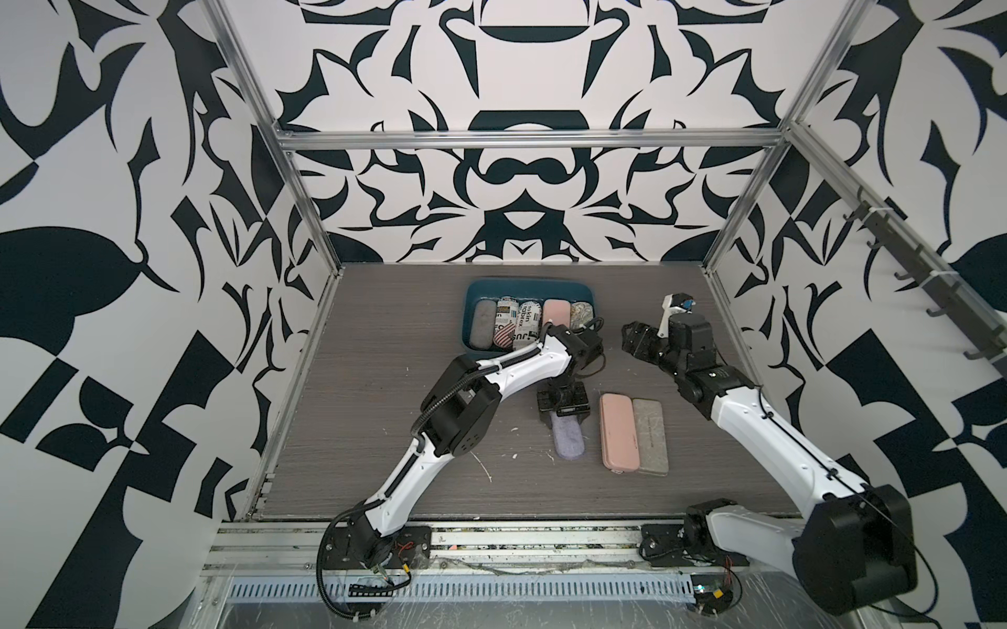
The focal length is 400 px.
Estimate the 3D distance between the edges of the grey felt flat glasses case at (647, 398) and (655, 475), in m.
0.164
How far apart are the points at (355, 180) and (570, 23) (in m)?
0.630
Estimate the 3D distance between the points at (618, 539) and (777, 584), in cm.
28.2
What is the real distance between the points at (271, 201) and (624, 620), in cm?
114.8
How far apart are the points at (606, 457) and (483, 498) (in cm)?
26.5
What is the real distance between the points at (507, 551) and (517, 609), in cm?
9.0
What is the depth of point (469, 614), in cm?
69.3
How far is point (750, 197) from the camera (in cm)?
106.0
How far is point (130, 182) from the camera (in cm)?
59.2
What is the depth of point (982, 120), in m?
0.566
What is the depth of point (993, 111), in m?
0.554
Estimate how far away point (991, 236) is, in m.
0.559
